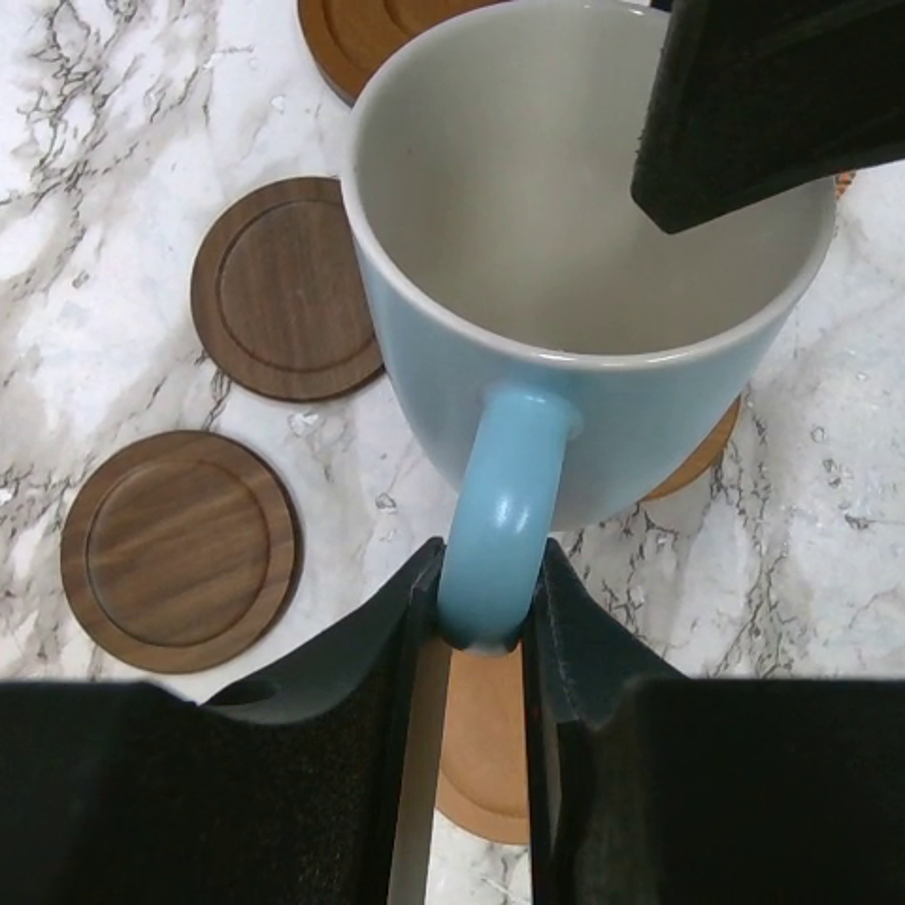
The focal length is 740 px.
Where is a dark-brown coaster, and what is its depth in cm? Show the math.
Position in the image: (180, 545)
Edge pixels: (93, 638), (265, 466)
Size in the image = sqrt((265 - 93)^2 + (638 - 466)^2) = 243 px
Actual size: about 8.9 cm
Depth = focal length * actual size / size in the image = 740 * 8.9 / 243 = 27.1 cm
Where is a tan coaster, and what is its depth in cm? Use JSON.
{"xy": [481, 783], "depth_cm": 4.8}
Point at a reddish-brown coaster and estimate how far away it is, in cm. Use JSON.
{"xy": [355, 36], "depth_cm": 29.1}
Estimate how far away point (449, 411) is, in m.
0.12
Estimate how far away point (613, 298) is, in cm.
17.4
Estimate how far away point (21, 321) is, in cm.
29.0
